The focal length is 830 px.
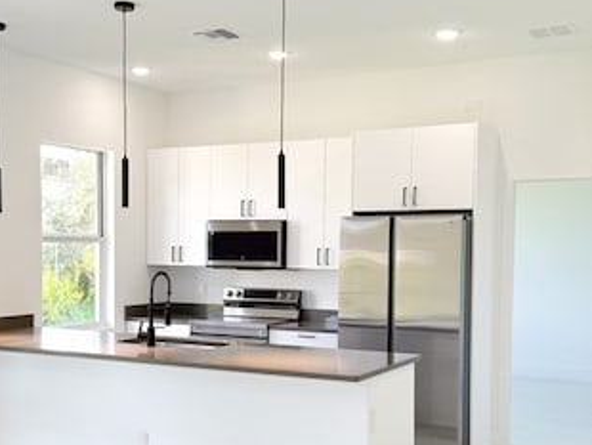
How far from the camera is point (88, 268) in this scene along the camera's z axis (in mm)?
6640

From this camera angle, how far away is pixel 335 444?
418 cm

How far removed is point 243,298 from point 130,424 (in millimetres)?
2294

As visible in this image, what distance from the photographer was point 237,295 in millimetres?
6969

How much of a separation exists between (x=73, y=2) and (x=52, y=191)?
199cm

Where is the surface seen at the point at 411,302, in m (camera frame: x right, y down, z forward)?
(0.79, 0.56, 5.79)

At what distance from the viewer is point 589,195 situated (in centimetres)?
939

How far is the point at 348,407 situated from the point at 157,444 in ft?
4.05

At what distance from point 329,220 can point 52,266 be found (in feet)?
7.04

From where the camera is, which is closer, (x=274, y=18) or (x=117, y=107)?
(x=274, y=18)

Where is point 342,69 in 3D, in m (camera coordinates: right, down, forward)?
(0.35, -1.16, 6.53)

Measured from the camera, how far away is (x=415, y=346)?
577 centimetres

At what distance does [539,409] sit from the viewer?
7.79 meters

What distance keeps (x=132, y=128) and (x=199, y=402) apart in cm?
316

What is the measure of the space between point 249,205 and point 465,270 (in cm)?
189

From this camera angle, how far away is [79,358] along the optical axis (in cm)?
469

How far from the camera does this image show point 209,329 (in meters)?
6.41

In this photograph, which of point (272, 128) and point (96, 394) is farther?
point (272, 128)

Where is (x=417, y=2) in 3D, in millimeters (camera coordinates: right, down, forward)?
(667, -1216, 4796)

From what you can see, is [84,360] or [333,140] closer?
[84,360]

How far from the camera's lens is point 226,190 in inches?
268

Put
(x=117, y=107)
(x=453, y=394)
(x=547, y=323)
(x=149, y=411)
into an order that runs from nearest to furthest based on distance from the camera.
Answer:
(x=149, y=411)
(x=453, y=394)
(x=117, y=107)
(x=547, y=323)

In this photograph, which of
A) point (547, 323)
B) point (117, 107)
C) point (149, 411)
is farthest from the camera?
point (547, 323)
